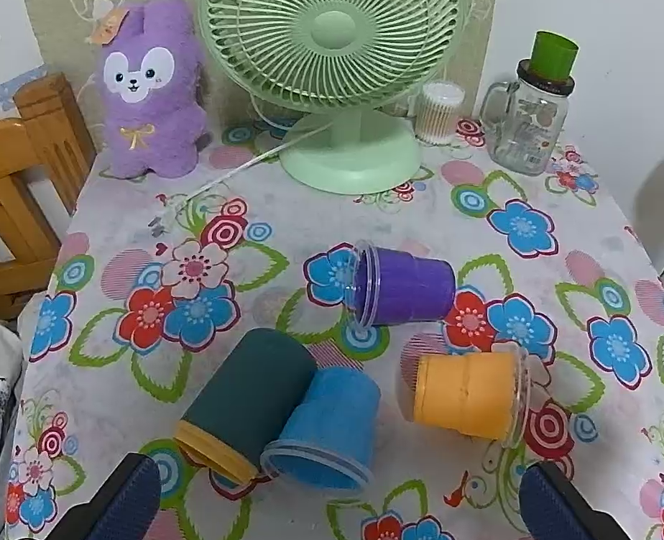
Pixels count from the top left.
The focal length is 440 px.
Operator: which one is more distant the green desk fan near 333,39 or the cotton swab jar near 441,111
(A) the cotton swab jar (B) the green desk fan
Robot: (A) the cotton swab jar
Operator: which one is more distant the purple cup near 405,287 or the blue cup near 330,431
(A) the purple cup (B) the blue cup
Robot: (A) the purple cup
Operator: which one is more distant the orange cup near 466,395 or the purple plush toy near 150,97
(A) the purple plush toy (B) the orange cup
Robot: (A) the purple plush toy
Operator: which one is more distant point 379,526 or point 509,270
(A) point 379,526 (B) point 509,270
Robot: (B) point 509,270
